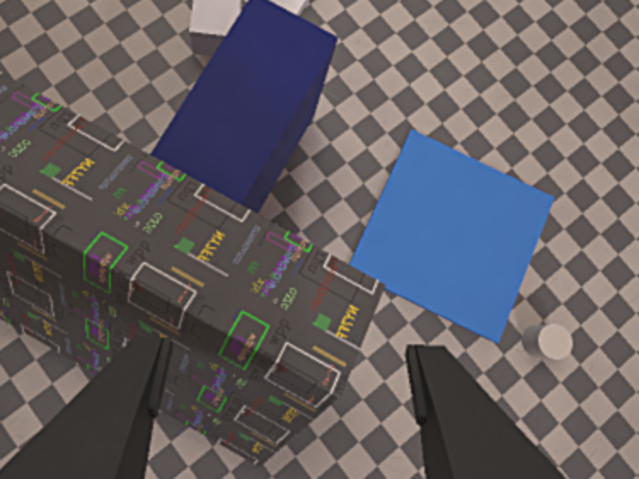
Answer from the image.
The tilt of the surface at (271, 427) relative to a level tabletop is 65 degrees.
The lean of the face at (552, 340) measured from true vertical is 90 degrees.
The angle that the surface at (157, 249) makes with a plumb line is 65 degrees.
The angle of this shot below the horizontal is 78 degrees.
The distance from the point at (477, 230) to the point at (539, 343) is 7 cm.
